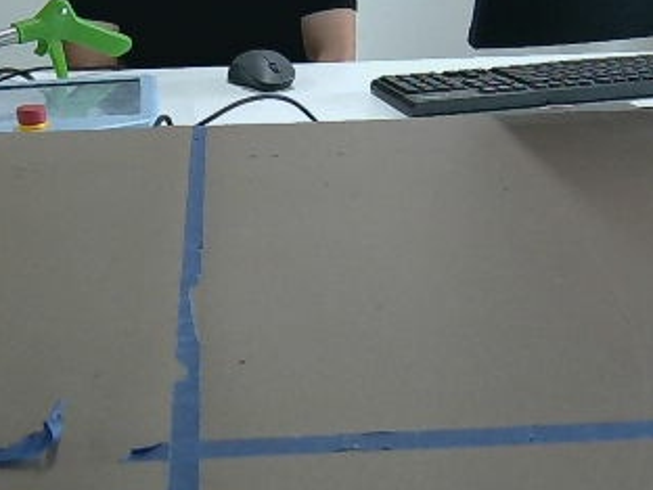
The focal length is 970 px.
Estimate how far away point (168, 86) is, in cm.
125.0
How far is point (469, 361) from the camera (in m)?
0.368
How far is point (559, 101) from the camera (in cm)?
110.8
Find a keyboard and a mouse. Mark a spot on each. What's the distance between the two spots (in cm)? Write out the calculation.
Keyboard: pixel (637, 76), depth ~ 115.0 cm
Mouse: pixel (260, 70), depth ~ 121.6 cm
Difference across the image ~ 44.7 cm
Depth difference = 121.6 - 115.0 = 6.6 cm
Straight-line distance = sqrt(difference across the image**2 + depth difference**2) = sqrt(44.7**2 + 6.6**2) = 45.2 cm
